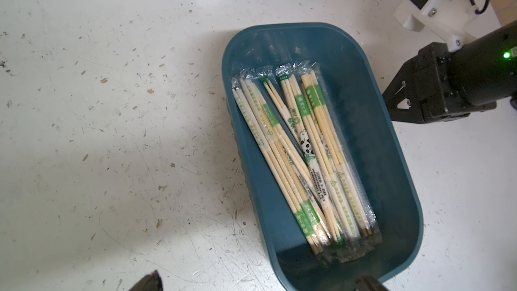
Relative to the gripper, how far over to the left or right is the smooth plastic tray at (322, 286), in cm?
My estimate is 5.7 cm to the right.

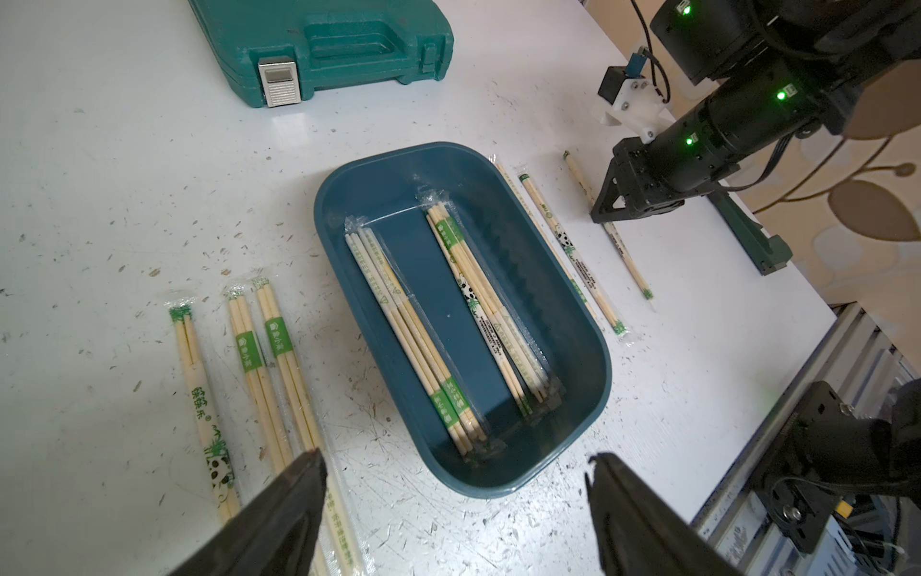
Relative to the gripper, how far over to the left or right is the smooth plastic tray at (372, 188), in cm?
My estimate is 7.4 cm to the left.

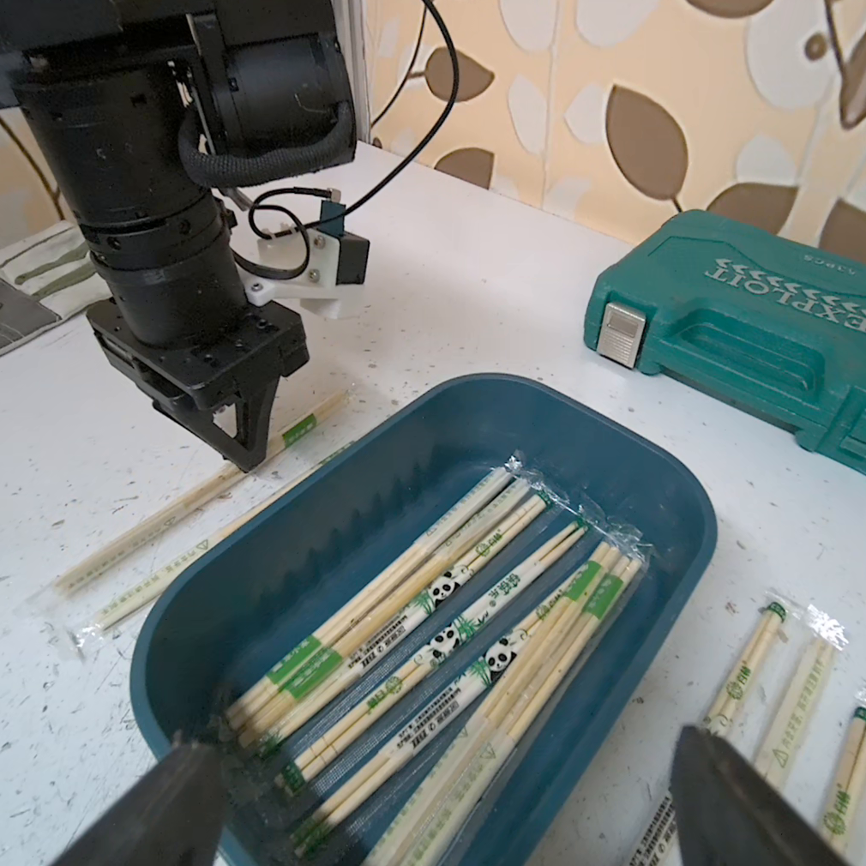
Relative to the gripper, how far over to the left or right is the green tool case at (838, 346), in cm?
My estimate is 27.1 cm to the right.

